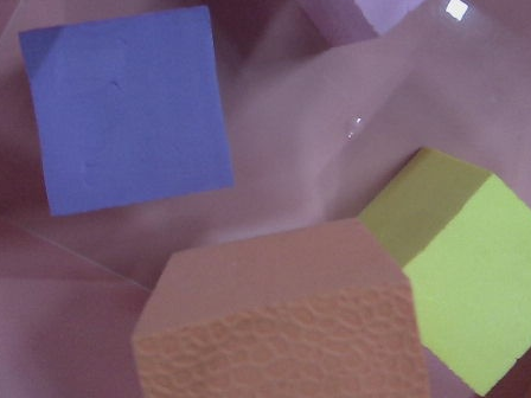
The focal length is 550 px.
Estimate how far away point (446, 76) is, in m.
0.25
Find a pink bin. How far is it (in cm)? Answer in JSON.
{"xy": [11, 303], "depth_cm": 18.6}
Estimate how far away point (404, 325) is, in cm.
11.3
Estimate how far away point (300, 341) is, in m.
0.11
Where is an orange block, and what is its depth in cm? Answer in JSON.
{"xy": [293, 322], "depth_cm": 11.3}
